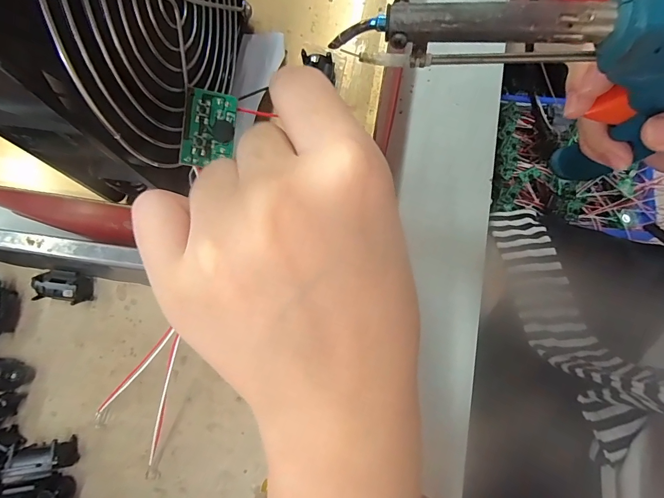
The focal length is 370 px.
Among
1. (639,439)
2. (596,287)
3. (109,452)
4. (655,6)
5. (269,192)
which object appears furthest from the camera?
(596,287)

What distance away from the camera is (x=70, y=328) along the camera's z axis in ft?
0.734

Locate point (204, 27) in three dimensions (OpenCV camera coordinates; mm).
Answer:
(-52, -90, 149)

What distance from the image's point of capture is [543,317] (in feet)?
1.090

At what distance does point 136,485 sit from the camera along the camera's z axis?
19.8 cm

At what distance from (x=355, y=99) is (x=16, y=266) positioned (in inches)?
9.16

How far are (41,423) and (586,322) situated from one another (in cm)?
40.6

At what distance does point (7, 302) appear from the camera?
224 millimetres

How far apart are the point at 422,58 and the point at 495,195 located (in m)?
0.250

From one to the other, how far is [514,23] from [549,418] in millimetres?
372

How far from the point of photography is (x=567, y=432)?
0.356m

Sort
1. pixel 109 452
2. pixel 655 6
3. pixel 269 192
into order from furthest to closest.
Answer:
pixel 109 452 → pixel 655 6 → pixel 269 192

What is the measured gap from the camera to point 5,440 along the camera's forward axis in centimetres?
20.4

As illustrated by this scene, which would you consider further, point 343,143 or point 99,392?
point 99,392

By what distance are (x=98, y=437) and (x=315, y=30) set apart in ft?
0.829

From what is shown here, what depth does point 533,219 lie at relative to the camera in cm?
36.4

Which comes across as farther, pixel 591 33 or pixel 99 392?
pixel 99 392

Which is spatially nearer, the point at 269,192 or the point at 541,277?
the point at 269,192

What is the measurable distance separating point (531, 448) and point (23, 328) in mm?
435

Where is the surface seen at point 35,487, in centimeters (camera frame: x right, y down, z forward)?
(-15.2, 12.2, 18.8)

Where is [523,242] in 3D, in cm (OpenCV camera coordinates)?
(19.0, -0.7, 36.3)

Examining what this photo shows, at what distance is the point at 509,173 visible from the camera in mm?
369

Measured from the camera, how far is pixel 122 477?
0.657 feet
